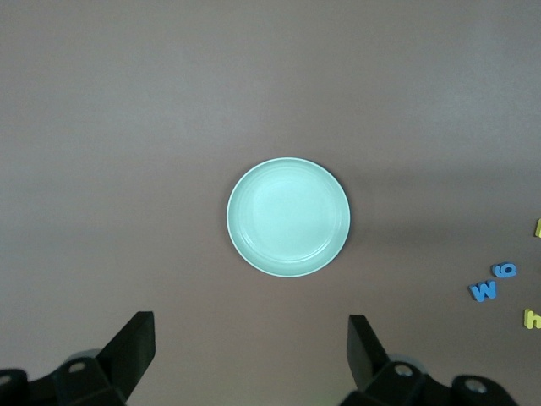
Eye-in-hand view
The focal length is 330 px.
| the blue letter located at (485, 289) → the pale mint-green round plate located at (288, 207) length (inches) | 14.3 |
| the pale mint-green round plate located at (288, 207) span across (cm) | 20.0 |
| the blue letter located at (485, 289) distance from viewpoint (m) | 0.551 |
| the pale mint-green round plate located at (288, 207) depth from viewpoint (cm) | 55.1 |
